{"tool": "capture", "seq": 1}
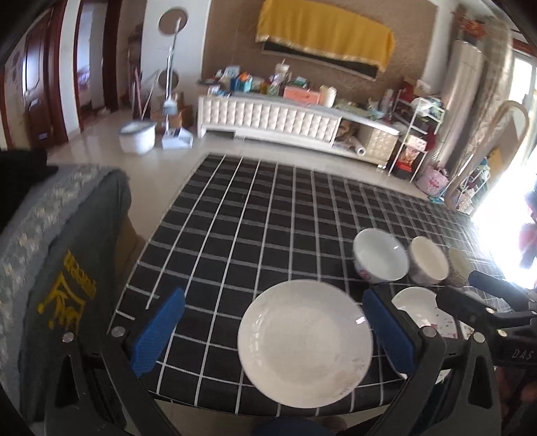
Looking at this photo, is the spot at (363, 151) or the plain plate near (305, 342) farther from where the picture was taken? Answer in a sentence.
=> The spot at (363, 151) sits farther back.
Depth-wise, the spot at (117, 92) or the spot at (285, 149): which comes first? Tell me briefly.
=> The spot at (285, 149), it seems.
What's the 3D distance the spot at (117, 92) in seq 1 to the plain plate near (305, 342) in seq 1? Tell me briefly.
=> roughly 11.9 feet
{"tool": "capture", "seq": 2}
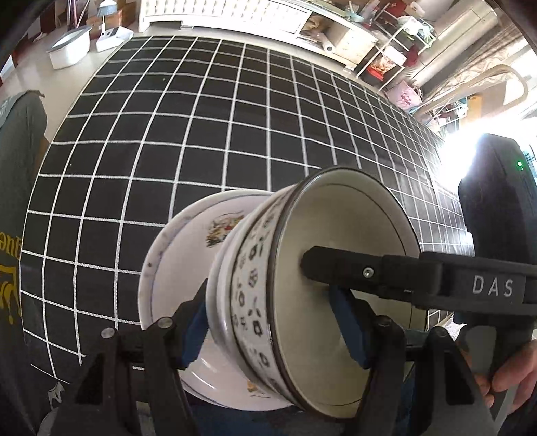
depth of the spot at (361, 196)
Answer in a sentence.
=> I'd say 0.4 feet.
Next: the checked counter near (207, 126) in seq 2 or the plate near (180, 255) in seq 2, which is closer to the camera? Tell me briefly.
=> Closer: the plate
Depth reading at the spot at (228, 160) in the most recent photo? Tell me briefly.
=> 0.7 feet.
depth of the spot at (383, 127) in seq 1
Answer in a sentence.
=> That's 4.8 feet.
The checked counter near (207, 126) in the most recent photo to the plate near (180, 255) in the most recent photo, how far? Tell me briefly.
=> Best guess: 0.5 feet.
